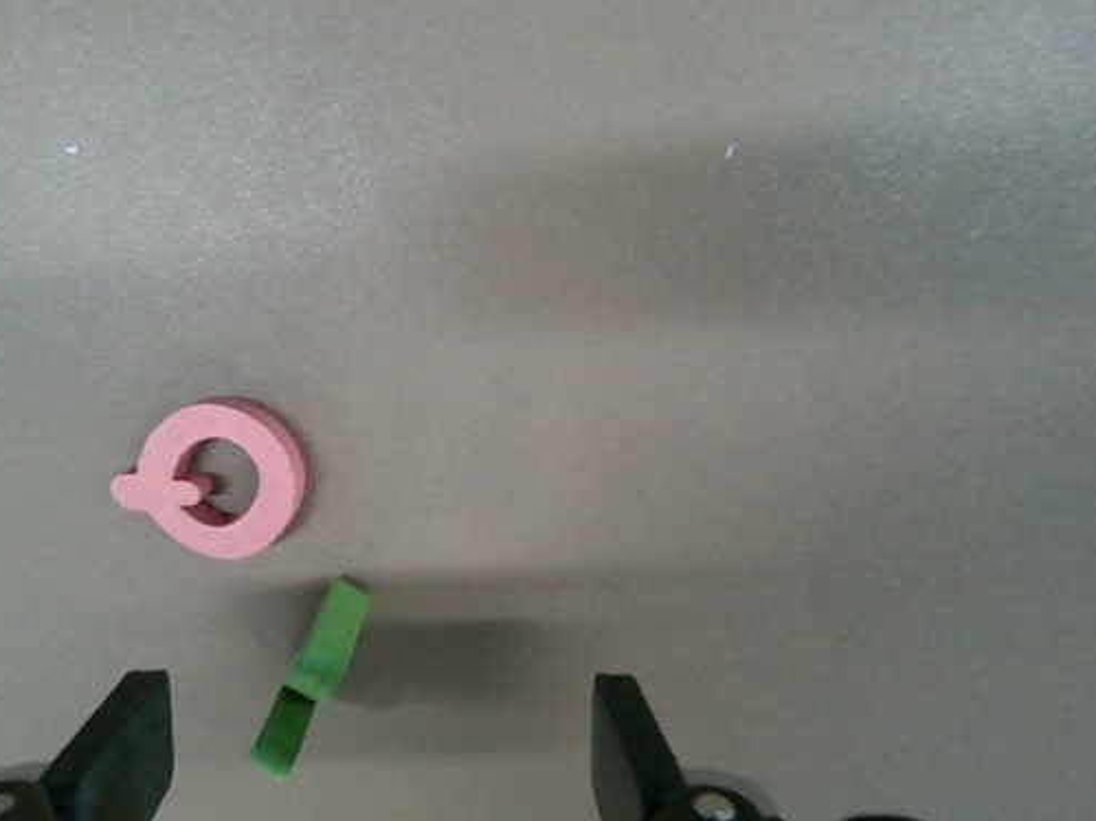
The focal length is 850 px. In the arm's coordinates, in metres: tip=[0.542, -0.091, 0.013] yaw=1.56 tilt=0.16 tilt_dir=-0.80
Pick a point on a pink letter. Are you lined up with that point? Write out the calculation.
Pink letter: pixel (227, 479)
Where the gripper would land: (396, 678)
Gap right in the image ≈ -0.033 m
Gap up in the image ≈ 0.045 m
Image right, in the arm's axes = (cos(yaw), sin(yaw)) = (cos(1.56), sin(1.56)) = (0.011, 1.000)
Image up, in the arm's axes = (-sin(yaw), cos(yaw)) = (-1.000, 0.011)
Move = gap right × image right + gap up × image up = -0.033 × (0.011, 1.000) + 0.045 × (-1.000, 0.011) = (-0.045, -0.033) m
New position = tip + move = (0.542, -0.091) + (-0.045, -0.033) = (0.497, -0.124) m
Distance to move = √((-0.045)² + (-0.033)²) = 0.056 m
Lined up (within 0.02 m)? 0.056 ≥ 0.02, so no
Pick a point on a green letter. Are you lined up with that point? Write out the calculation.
Green letter: pixel (312, 677)
Where the gripper would land: (396, 678)
Gap right in the image ≈ -0.011 m
Gap up in the image ≈ 0.013 m
Image right, in the arm's axes = (cos(yaw), sin(yaw)) = (cos(1.56), sin(1.56)) = (0.011, 1.000)
Image up, in the arm's axes = (-sin(yaw), cos(yaw)) = (-1.000, 0.011)
Move = gap right × image right + gap up × image up = -0.011 × (0.011, 1.000) + 0.013 × (-1.000, 0.011) = (-0.013, -0.011) m
New position = tip + move = (0.542, -0.091) + (-0.013, -0.011) = (0.529, -0.102) m
Distance to move = √((-0.013)² + (-0.011)²) = 0.017 m
Lined up (within 0.02 m)? 0.017 < 0.02, so yes
